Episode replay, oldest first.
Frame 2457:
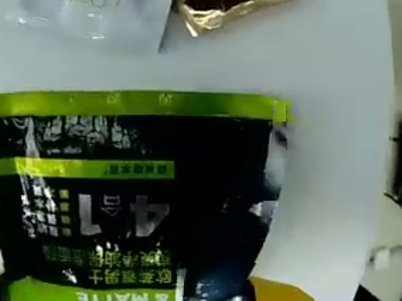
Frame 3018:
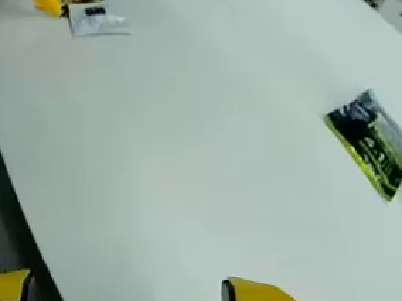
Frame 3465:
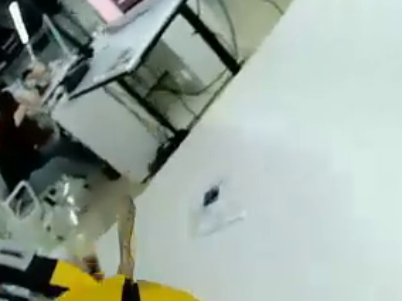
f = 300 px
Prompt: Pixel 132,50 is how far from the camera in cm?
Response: Roughly 48.1 centimetres from the viewpoint.

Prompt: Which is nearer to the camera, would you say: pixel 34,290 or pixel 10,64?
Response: Pixel 34,290 is closer to the camera.

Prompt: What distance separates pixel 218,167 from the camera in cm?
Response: Its depth is about 35.1 centimetres.

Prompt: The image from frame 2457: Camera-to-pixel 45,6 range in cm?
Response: It's 9.0 centimetres away.

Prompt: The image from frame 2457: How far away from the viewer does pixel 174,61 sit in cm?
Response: Roughly 10.5 centimetres from the viewpoint.

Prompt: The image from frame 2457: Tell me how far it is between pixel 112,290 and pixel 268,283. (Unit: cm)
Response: My estimate is 6.2 centimetres.

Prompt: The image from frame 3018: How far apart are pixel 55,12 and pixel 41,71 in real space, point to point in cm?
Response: Best guess: 9.3 centimetres.

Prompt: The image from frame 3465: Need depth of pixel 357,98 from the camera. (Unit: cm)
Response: Estimated at 27.1 centimetres.

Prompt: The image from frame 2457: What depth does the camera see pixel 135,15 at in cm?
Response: I'd estimate 9.8 centimetres.

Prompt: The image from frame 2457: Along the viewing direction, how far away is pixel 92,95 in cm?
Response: Roughly 9.8 centimetres.

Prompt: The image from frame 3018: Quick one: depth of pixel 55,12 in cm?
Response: Pixel 55,12 sits about 26.4 centimetres away.

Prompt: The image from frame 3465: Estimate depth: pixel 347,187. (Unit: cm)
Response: Pixel 347,187 sits about 22.4 centimetres away.

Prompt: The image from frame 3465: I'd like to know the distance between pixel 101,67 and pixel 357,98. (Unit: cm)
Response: They're about 49.7 centimetres apart.

